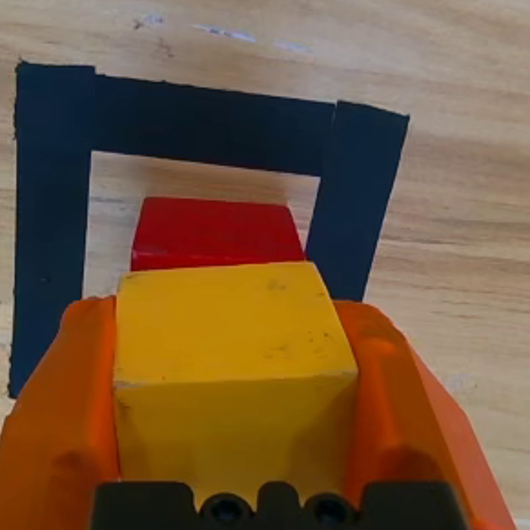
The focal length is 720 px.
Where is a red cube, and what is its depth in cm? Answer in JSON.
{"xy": [215, 234], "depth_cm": 17.5}
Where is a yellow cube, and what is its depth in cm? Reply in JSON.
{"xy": [232, 356], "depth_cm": 11.6}
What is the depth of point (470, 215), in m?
0.20
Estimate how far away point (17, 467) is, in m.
0.10
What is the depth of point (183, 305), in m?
0.13
